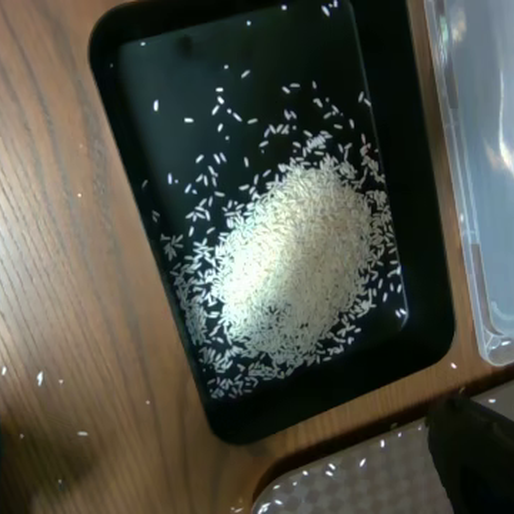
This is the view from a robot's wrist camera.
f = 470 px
To line the gripper up with the black tray at (167, 43), it needs to move 26 millimetres left.
In the pointing direction, the distance still to close between the jaws and the black tray at (167, 43) is 236 millimetres.
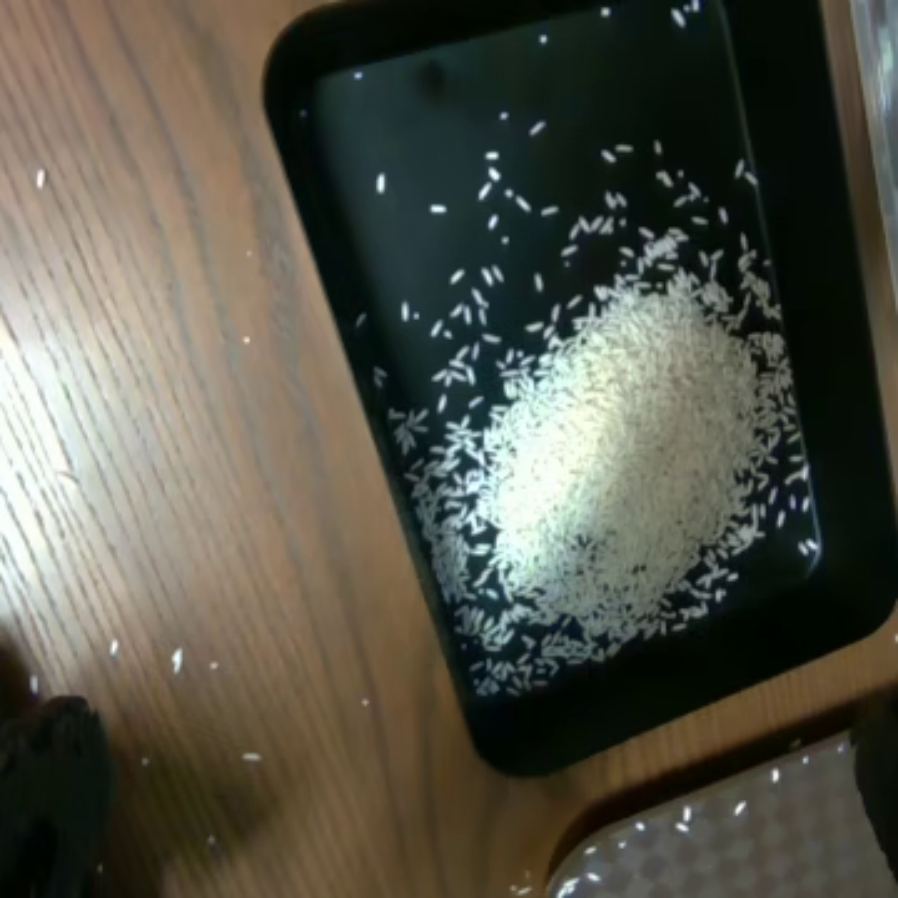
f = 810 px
To line the gripper up with the black tray at (400, 76), it needs to move 26 millimetres left.
In the pointing direction, the distance still to close between the jaws and the black tray at (400, 76) is 235 millimetres.
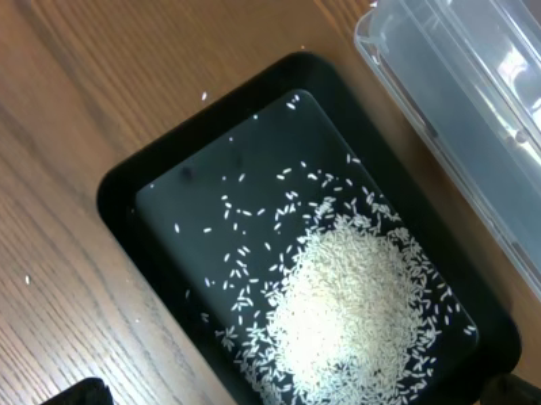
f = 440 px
To line the gripper up with the black tray at (227, 144), it needs to move 51 millimetres left.
In the pointing direction, the distance still to close between the jaws and the black tray at (227, 144) is 259 millimetres.
